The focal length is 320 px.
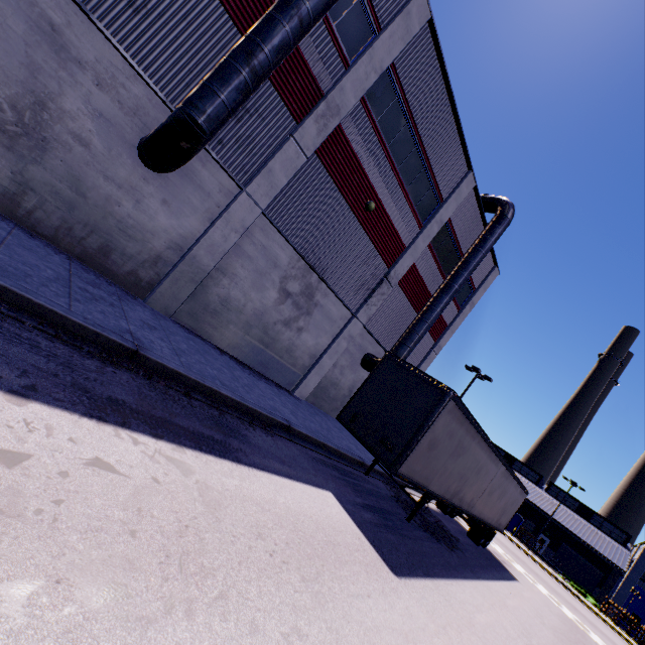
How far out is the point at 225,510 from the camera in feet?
14.3

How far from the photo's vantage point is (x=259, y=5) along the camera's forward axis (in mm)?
9258

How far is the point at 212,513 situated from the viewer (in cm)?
412

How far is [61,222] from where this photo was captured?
28.1 feet

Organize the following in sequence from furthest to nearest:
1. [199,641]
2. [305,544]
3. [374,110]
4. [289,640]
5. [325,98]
[374,110] → [325,98] → [305,544] → [289,640] → [199,641]

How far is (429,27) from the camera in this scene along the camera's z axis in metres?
12.6

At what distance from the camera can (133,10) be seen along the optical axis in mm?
7852

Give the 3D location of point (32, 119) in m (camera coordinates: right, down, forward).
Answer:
(-6.81, -4.77, 7.58)

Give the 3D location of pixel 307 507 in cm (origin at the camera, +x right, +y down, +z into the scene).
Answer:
(-29, 361, 630)

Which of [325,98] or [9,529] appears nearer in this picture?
[9,529]

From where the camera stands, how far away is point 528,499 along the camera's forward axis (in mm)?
47875

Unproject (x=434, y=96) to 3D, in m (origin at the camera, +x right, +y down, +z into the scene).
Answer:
(4.91, -9.89, 14.09)

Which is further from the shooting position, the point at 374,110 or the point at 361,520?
the point at 374,110

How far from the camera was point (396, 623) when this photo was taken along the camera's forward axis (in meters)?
4.92

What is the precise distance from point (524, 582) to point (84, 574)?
23.0m

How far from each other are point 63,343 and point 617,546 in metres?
67.3

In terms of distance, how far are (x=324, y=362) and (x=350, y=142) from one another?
972 cm

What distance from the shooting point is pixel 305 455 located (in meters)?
9.28

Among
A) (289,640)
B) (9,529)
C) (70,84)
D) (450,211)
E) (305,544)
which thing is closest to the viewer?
(9,529)

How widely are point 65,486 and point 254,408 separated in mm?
5764

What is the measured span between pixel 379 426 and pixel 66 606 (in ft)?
27.0

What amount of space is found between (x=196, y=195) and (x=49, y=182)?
3.56m

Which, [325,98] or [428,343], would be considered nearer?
[325,98]
